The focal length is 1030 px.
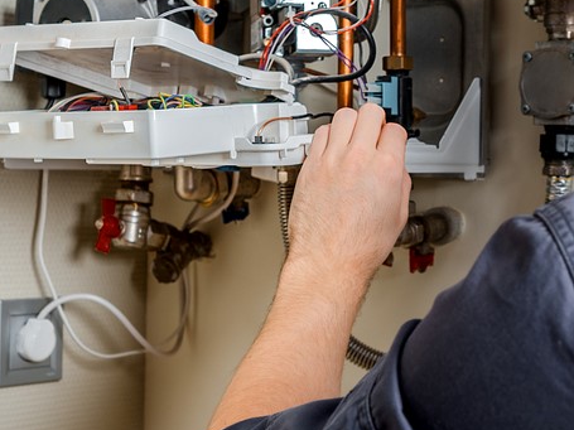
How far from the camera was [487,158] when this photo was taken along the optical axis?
3.84ft

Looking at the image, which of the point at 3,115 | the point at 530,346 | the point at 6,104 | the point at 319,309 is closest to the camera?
the point at 530,346

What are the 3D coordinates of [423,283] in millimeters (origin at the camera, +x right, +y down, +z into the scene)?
(163, 81, 1224)

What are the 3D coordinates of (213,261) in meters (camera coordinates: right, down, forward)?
(-0.10, 0.06, 1.43)

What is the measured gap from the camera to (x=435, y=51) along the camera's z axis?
1.19 metres

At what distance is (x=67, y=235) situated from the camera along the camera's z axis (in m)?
1.37

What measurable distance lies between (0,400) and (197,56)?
1.95ft

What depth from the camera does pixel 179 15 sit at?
123 centimetres

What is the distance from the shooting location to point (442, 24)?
1187mm

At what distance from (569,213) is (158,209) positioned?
986 millimetres

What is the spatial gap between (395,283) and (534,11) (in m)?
0.37

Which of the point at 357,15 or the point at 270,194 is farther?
the point at 270,194

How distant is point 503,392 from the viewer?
0.53m

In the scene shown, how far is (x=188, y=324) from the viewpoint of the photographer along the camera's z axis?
145cm

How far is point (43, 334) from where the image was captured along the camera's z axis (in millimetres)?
1311

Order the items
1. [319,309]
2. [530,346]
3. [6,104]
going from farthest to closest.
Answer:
[6,104] → [319,309] → [530,346]

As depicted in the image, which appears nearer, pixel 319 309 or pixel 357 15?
pixel 319 309

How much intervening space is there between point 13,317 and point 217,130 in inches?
19.7

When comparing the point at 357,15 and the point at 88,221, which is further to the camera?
the point at 88,221

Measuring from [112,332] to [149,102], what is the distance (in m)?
0.54

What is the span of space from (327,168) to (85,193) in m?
0.56

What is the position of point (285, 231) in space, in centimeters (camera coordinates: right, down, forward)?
(0, 2, 110)

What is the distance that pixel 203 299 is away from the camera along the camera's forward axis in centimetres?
144
